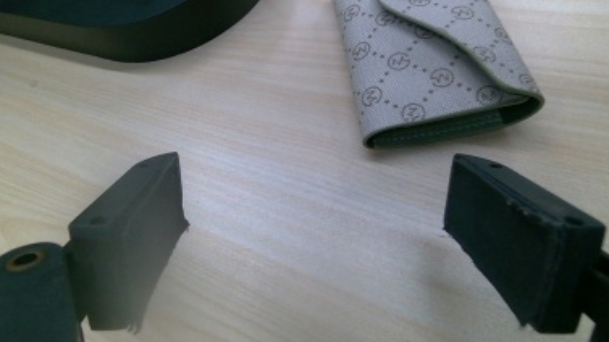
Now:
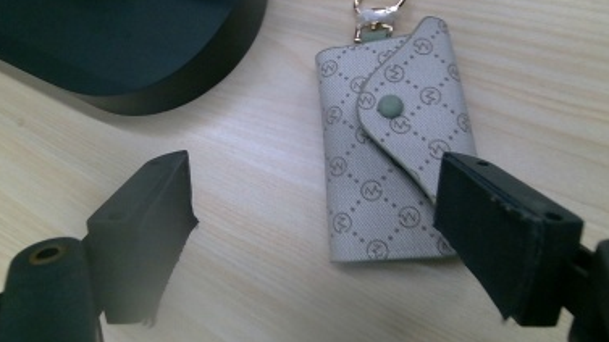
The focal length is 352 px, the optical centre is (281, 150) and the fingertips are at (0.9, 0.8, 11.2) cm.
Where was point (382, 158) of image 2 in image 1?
[405, 33]
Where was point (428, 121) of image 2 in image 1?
out of view
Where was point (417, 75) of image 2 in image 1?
out of view
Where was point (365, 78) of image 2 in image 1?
out of view
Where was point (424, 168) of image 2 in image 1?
[450, 26]
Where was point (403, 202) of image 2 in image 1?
[433, 66]
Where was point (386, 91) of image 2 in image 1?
out of view
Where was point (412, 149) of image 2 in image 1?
[435, 14]
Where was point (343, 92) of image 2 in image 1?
out of view
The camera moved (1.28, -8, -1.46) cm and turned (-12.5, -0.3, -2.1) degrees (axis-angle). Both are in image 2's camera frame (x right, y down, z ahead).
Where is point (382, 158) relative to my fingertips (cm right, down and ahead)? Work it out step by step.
Same point in image 1: (405, 33)
Lens distortion: small
With the camera's turn undone = (405, 33) rotated by (12.5, 0.3, 2.1) degrees = (426, -55)
Shift in y = -55 - 158 = -213 px
Pixels from centre = -55 - 150 = -205 px
Depth = (focal length * move down - pixels from centre * move ahead) / shift = (352 * (-8) - (-205) * (-1.46)) / (-213) = (-2816 - 299.3) / (-213) = -3115.3 / (-213) = 14.6 cm
Right of the camera = (x - centre x) * depth / focal length = (382 - 281) * 14.6 / 352 = 4.2 cm
Down from the camera = (y - centre y) * depth / focal length = (158 - 150) * 14.6 / 352 = 0.3 cm
From the fingertips = (right, down, depth) - fingertips = (4.2, 0.3, 14.6) - (0.9, 0.8, 11.2) = (3.3, -0.5, 3.4) cm
Between the fingers? no
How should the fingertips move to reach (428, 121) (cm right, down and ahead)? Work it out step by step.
Same point in image 1: out of view, so can't triangulate
Estimated depth: about 14.2 cm
Right of the camera = (x - centre x) * depth / focal length = (428 - 281) * 14.2 / 352 = 5.9 cm
Down from the camera = (y - centre y) * depth / focal length = (121 - 150) * 14.2 / 352 = -1.2 cm
From the fingertips = (right, down, depth) - fingertips = (5.9, -1.2, 14.2) - (0.9, 0.8, 11.2) = (5.0, -2.0, 3.0) cm
Between the fingers? no
